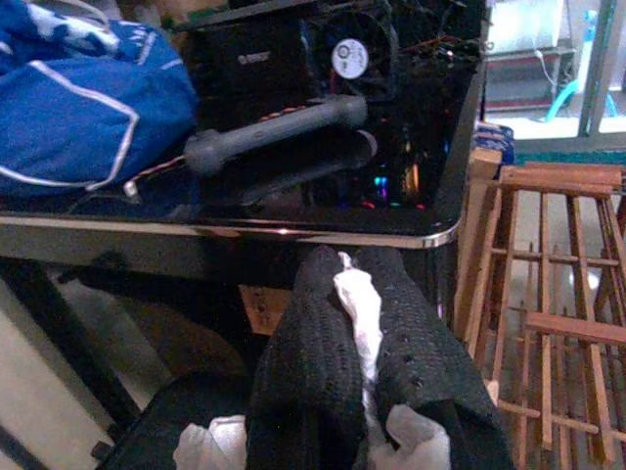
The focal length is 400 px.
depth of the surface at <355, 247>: 0.28 metres.
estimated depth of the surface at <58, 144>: 0.40 metres.
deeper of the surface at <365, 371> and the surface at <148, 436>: The surface at <148, 436>.
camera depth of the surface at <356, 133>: 0.43 metres.
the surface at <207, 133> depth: 0.39 metres.
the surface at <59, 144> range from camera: 0.40 metres.
